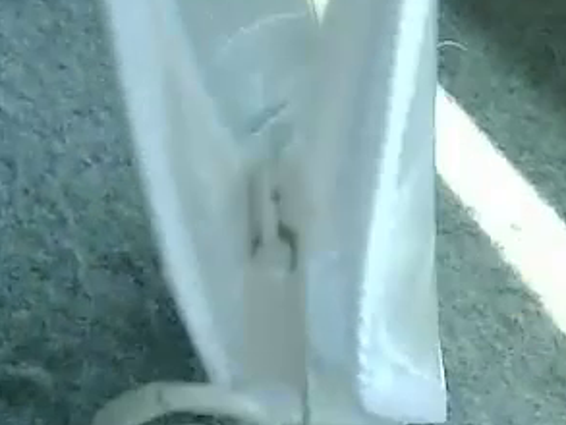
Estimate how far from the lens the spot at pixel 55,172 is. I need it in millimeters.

282mm.

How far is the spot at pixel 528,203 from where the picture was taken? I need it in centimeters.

36.5cm.

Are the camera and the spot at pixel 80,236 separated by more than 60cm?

Nope.

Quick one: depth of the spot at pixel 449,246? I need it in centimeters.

33.1cm.

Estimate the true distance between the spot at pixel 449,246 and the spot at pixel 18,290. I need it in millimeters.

162mm.

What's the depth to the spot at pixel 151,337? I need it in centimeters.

25.5cm.

